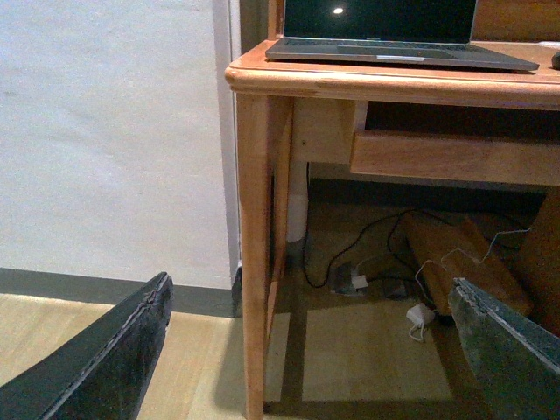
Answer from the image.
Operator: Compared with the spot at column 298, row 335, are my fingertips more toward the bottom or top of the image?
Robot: The fingertips are nearer the top of the image than the spot at column 298, row 335.
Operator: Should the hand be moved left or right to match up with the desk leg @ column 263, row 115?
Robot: Left, no doubt.
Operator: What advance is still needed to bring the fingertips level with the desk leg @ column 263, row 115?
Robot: Roughly 31.7 cm ahead of the tips.
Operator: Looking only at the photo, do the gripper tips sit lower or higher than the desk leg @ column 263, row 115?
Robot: The gripper tips are lower in the photo.
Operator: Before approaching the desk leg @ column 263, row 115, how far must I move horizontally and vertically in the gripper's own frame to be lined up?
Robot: Move 2.6 cm to the left and 3.0 cm down.
